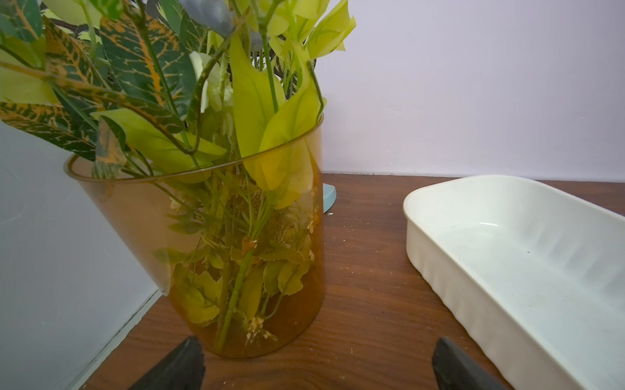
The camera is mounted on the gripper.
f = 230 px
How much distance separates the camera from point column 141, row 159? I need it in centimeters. I'd estimate 12.4 cm.
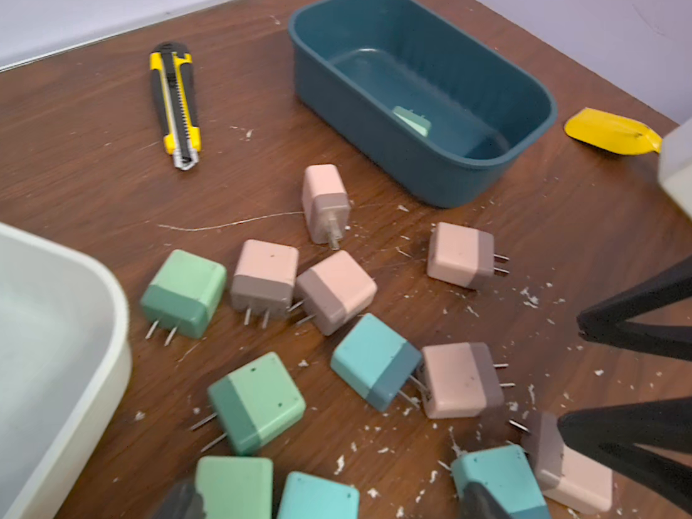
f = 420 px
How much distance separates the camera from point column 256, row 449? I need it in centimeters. I'd estimate 24.3 cm.
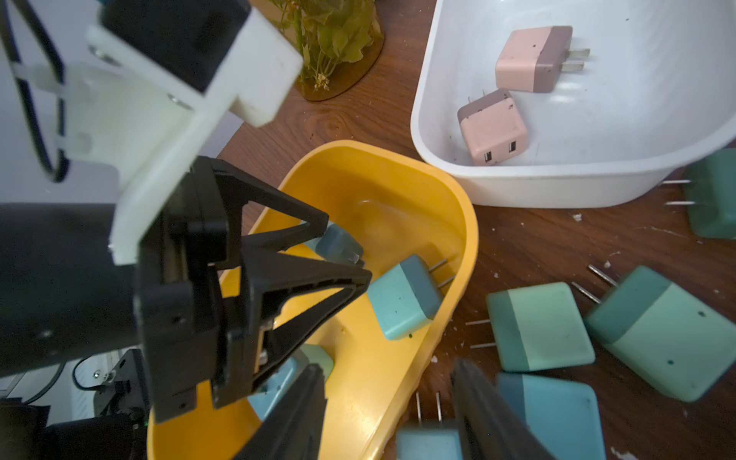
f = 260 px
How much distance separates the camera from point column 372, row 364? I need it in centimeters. I'd estimate 20.1 cm.
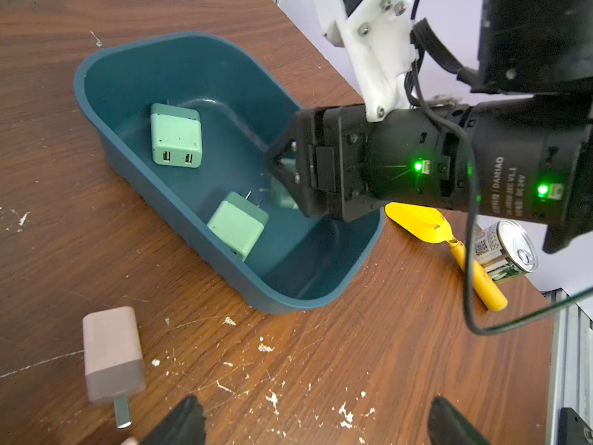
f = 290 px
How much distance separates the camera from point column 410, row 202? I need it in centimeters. I'd estimate 17.4 cm.
